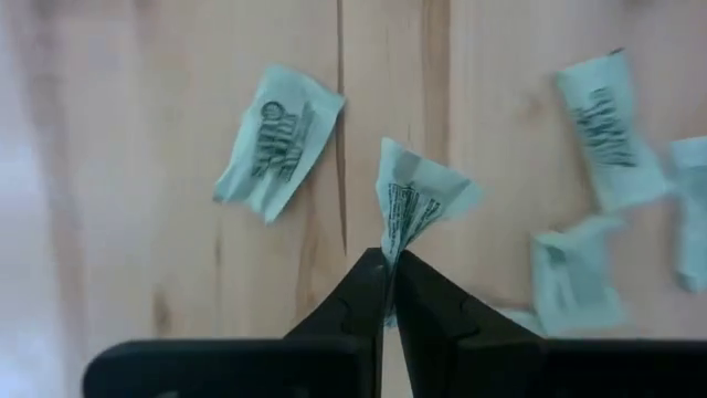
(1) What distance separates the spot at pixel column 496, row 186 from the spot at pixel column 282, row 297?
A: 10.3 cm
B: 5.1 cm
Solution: A
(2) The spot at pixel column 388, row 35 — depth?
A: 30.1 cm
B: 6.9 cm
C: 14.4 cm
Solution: C
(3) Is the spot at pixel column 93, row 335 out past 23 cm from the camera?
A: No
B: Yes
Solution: A
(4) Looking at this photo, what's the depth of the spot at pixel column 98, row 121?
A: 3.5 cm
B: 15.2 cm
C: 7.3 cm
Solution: B
